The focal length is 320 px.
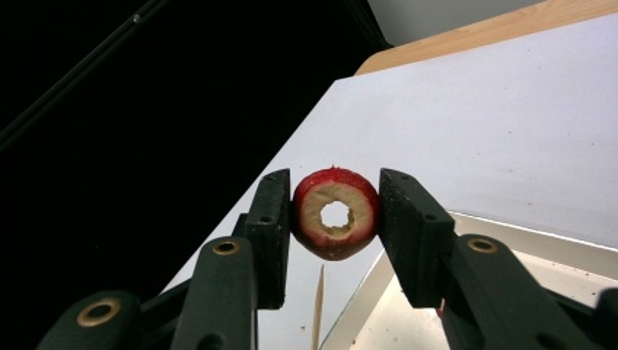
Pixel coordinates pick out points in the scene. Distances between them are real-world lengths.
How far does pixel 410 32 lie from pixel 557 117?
1.419 meters

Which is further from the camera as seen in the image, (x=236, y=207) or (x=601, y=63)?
(x=236, y=207)

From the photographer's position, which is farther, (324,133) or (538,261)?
(324,133)

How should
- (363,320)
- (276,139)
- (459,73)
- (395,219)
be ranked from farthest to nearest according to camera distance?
(276,139) > (459,73) > (363,320) > (395,219)

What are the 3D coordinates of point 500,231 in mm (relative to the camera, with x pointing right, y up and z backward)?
(117, -34, -192)

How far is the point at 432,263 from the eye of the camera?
7.2 cm

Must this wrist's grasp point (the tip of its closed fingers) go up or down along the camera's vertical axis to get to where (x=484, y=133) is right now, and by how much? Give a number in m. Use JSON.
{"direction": "up", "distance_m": 0.042}

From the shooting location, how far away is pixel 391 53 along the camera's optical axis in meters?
0.552

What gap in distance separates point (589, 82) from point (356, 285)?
0.770 feet

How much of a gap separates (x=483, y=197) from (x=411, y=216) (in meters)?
0.189

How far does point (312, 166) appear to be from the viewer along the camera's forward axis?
43.7 centimetres

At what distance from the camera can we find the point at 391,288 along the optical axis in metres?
0.231

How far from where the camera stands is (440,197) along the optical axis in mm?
258

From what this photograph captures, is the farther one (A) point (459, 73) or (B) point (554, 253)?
(A) point (459, 73)

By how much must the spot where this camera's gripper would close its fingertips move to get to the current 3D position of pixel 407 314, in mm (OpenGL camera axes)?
(57, -86, -97)

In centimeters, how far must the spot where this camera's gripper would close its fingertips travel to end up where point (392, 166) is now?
22.5

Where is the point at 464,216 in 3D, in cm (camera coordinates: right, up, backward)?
(10.3, -2.8, -20.9)

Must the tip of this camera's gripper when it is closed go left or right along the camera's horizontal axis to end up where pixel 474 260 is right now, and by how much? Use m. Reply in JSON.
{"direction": "right", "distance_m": 0.024}

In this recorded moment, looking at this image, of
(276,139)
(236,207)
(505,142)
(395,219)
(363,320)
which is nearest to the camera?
(395,219)

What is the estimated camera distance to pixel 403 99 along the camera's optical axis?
39.6cm

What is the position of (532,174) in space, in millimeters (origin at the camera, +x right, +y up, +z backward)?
(156, 0, -218)

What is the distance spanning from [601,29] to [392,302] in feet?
0.924

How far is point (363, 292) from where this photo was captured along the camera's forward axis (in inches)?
8.99

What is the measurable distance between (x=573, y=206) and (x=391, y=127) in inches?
8.23

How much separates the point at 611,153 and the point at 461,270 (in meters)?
0.205

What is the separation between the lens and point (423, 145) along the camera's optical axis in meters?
0.315

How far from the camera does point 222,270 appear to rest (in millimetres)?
61
